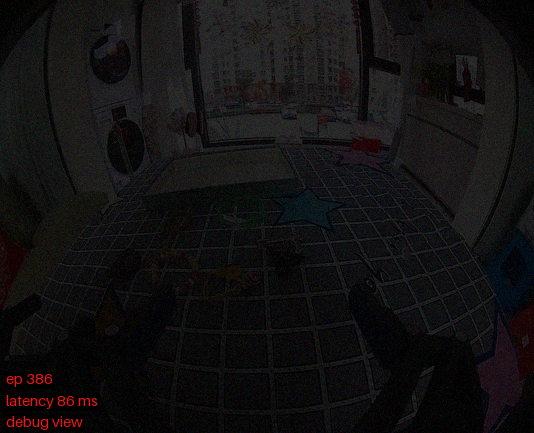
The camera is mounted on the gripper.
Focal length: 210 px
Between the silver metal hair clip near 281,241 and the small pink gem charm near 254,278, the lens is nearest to the small pink gem charm.
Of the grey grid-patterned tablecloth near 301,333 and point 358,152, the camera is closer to the grey grid-patterned tablecloth near 301,333.
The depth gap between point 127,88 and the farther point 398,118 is 38.6 cm.
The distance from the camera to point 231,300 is 20.3 cm.
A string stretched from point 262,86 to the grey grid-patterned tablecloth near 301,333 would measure 219.1 cm.
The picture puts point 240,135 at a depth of 209.5 cm.
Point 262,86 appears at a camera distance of 173.2 cm.
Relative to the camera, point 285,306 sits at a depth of 19.5 cm.
